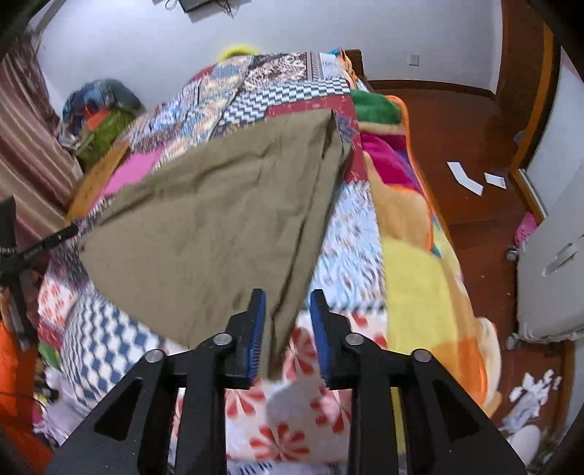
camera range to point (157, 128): 607 millimeters
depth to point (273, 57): 530 millimeters
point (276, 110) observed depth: 368 millimeters
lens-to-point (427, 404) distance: 41 millimeters
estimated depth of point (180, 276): 199 millimeters
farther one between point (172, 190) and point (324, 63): Point (324, 63)
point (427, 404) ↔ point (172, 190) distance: 328 millimeters
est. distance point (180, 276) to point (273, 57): 693 millimeters
